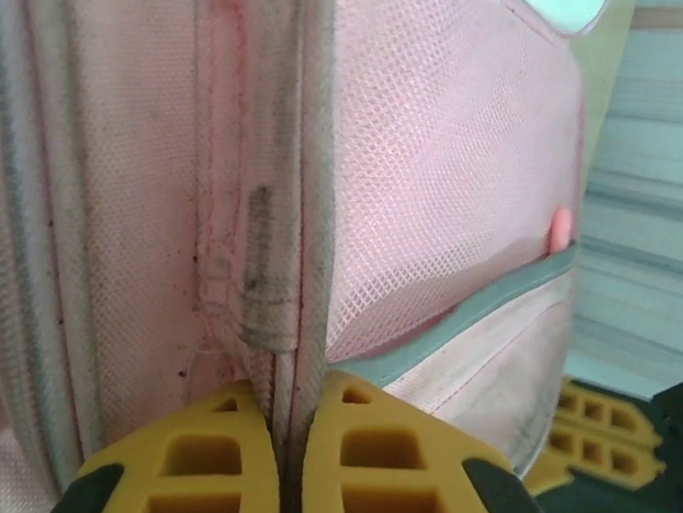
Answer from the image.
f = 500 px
which direction should the robot hand go, and how much, to face the bag at (326,122) straight on
Answer:
0.006 m to the right, 0.052 m up.
How far past the fingertips, in the pointing direction, is the bag at (326,122)?
Answer:
0.005 m.
